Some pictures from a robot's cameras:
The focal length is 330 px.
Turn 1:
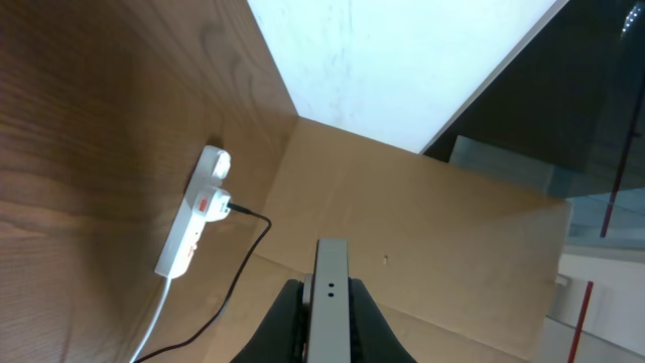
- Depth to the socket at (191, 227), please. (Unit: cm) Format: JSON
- {"answer_cm": 49.3}
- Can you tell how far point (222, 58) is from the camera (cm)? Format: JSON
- {"answer_cm": 46.3}
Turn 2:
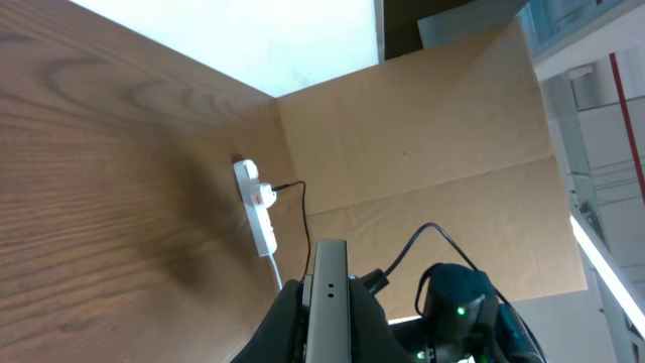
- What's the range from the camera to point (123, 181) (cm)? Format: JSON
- {"answer_cm": 39.2}
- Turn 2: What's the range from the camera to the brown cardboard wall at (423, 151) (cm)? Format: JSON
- {"answer_cm": 100.0}
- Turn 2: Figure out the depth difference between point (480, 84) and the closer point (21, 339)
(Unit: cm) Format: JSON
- {"answer_cm": 69.3}
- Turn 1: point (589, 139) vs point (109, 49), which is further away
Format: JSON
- {"answer": "point (589, 139)"}
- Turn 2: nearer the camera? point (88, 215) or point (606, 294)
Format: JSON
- {"answer": "point (88, 215)"}
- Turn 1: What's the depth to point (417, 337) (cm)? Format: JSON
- {"answer_cm": 80.9}
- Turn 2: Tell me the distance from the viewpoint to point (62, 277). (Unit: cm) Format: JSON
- {"answer_cm": 29.5}
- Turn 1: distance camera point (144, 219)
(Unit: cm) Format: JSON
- {"answer_cm": 41.6}
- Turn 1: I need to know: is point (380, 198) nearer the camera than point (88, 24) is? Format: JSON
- {"answer": false}
